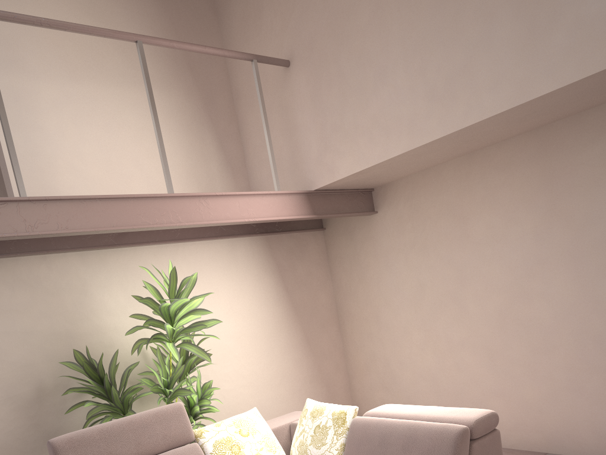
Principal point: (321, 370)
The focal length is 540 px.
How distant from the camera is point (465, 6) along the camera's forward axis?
2959mm

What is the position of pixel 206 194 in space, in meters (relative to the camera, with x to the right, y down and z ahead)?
(-0.76, -1.18, 3.58)

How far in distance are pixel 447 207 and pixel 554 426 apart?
5.97 ft

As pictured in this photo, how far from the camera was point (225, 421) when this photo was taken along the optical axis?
3.42 meters

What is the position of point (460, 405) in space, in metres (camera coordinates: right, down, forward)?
(1.15, 0.29, 4.45)

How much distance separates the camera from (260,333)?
4735 mm

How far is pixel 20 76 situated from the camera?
3620mm

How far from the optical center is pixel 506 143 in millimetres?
3657

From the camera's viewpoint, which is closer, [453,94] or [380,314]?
[453,94]

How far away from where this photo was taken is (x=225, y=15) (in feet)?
14.8

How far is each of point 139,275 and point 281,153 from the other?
1521mm

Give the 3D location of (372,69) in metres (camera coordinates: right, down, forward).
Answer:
(0.34, -1.98, 3.52)

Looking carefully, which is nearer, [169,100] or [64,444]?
[64,444]

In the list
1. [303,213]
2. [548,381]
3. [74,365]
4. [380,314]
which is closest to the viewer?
[74,365]

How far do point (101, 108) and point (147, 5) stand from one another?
3.22ft

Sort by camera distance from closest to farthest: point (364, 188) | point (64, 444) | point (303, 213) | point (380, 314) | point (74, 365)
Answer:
point (64, 444) → point (74, 365) → point (303, 213) → point (364, 188) → point (380, 314)

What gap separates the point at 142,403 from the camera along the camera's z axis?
4.05 m

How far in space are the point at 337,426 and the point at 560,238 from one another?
1933 millimetres

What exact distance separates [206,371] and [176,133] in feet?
6.36

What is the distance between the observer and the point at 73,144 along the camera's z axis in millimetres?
3831

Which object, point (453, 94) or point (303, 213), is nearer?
point (453, 94)

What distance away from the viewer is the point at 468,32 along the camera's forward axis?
2978 mm

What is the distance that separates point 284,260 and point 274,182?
39.0 inches
